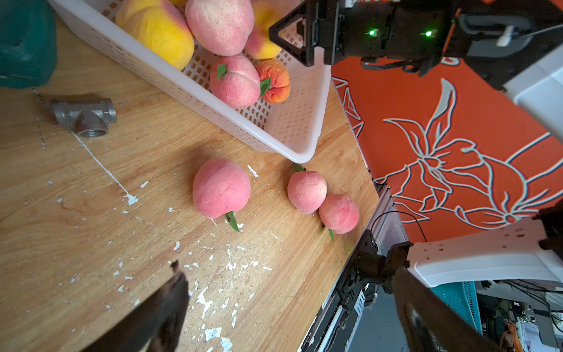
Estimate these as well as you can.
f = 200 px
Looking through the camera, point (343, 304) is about 0.438 m away.
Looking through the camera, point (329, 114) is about 0.537 m away.
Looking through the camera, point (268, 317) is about 0.322 m away.
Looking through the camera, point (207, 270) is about 0.274 m away.
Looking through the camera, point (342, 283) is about 0.446 m away.
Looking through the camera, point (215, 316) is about 0.271 m away.
